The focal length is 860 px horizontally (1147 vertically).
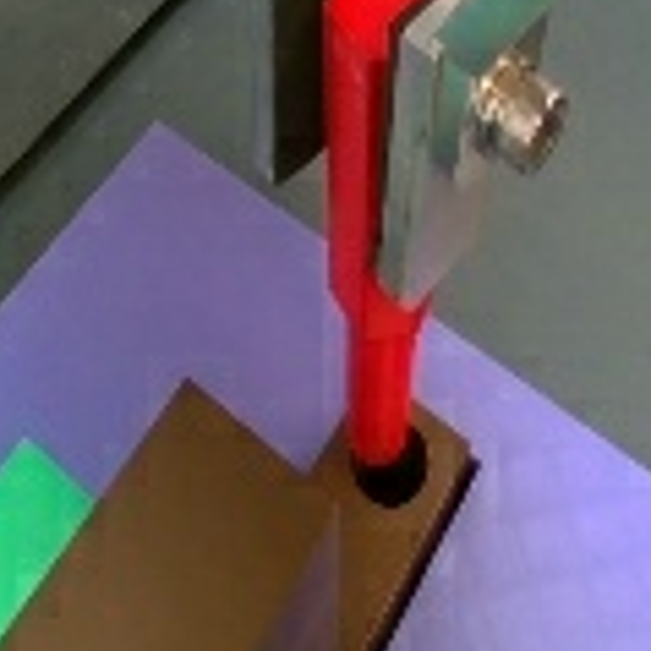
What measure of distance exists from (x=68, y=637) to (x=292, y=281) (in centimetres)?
13.9

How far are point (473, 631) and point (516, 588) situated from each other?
0.046ft

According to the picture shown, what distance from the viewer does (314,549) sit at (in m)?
0.125

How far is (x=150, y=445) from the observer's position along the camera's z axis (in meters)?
0.132

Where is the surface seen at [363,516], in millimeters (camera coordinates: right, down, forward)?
(9, 34, 203)

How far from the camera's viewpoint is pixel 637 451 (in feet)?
0.932

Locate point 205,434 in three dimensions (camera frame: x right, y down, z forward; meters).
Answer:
(-0.019, 0.013, 0.133)

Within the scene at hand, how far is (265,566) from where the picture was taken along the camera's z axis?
123 millimetres

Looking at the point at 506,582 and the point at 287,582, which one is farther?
the point at 506,582

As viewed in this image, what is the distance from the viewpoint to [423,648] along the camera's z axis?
0.652 feet

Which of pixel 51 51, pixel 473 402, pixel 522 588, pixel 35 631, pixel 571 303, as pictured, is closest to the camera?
pixel 35 631

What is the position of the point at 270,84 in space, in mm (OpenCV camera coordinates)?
(-9, -29, 139)

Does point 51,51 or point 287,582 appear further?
point 51,51

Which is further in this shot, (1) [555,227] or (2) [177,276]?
(1) [555,227]

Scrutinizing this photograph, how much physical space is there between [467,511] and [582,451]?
34mm

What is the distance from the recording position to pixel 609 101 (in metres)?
0.360

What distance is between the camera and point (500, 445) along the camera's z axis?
8.80 inches

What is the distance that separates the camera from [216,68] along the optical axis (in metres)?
0.369

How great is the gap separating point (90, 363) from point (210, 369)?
0.110ft

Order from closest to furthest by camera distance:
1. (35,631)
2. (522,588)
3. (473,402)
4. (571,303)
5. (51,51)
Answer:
(35,631), (522,588), (473,402), (571,303), (51,51)

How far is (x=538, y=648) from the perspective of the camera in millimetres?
199

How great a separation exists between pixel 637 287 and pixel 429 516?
150 mm

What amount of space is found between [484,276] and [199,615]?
0.709ft
